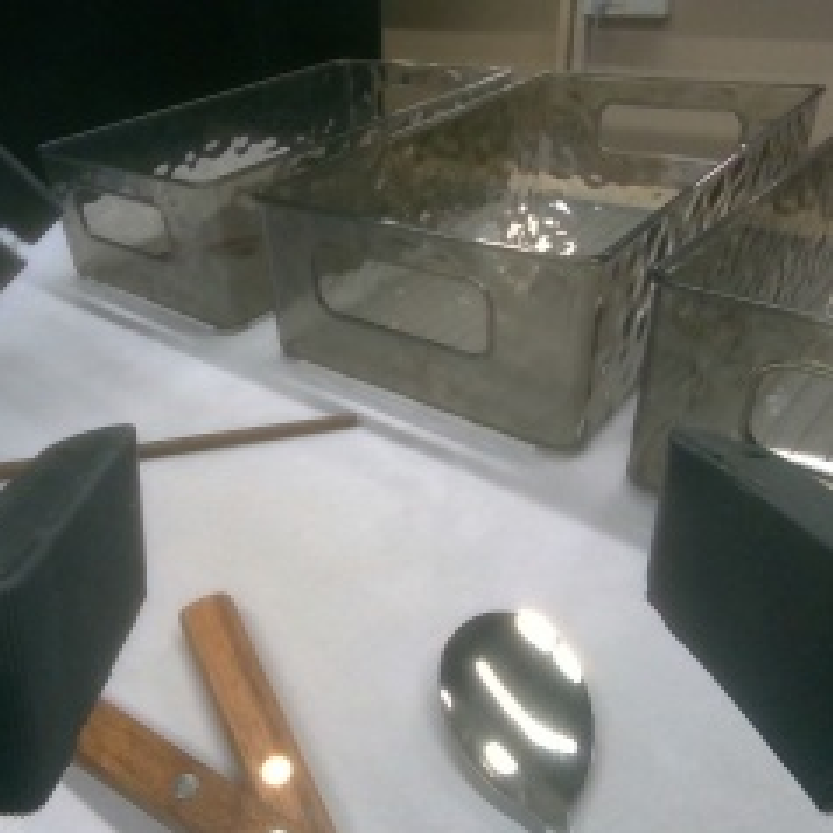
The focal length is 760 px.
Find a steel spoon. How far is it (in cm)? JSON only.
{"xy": [516, 698], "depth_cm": 18.7}
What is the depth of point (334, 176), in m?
0.351
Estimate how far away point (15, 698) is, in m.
0.066
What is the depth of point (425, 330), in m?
0.321
